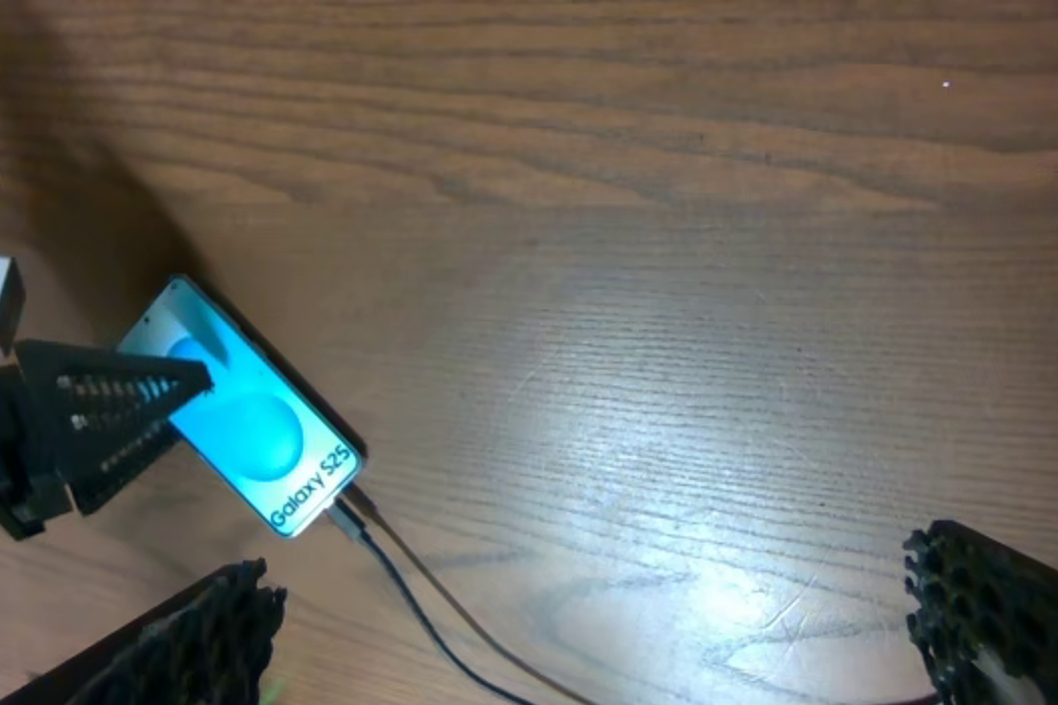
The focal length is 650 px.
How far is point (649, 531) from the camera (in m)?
0.318
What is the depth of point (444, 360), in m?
0.323
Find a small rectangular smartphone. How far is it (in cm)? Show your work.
Position in the image: (253, 424)
Opposite edges: (145, 311), (331, 497)
Size in pixels = √((331 − 145)² + (497 − 311)²) = 263 px
Real size ≈ 14.5 cm
Depth = focal length × real size ÷ size in pixels = 650 × 14.5 ÷ 263 = 35.8 cm
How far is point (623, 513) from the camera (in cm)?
32.0
